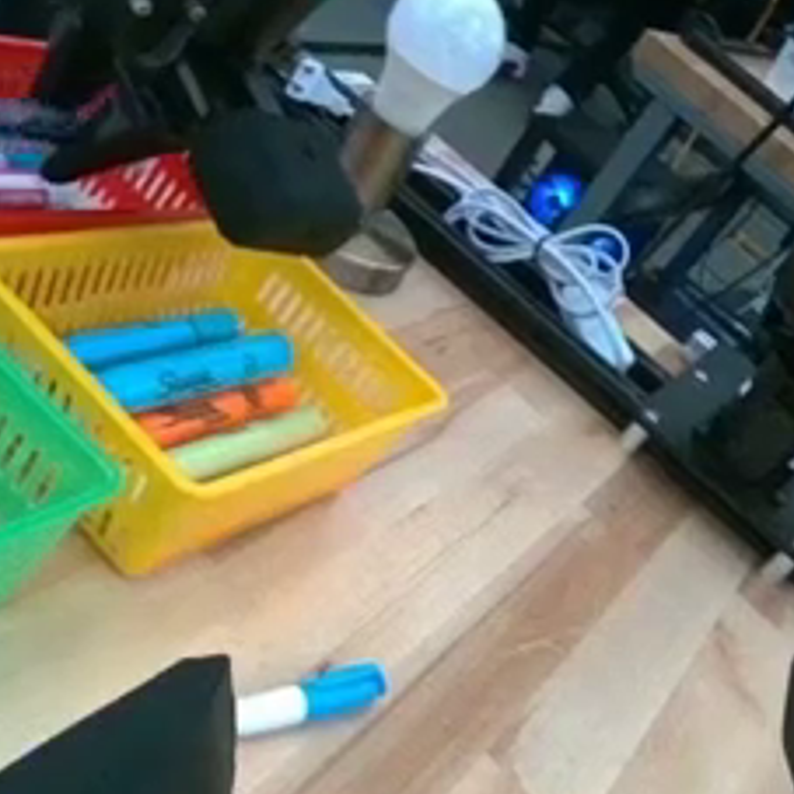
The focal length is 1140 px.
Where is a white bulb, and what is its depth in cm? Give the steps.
Pixel: (449, 19)
Edges: (387, 44), (497, 67)
Span in the image = sqrt((497 - 387)^2 + (67 - 44)^2) = 112 px
Physical span ≈ 5.5 cm
Distance from the camera = focal length * physical span / span in the image = 1140 * 5.5 / 112 = 56.0 cm
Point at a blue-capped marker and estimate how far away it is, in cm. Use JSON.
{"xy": [348, 690], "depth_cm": 36.4}
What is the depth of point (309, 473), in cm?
38.3
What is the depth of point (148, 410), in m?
0.40
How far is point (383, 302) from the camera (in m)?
0.61
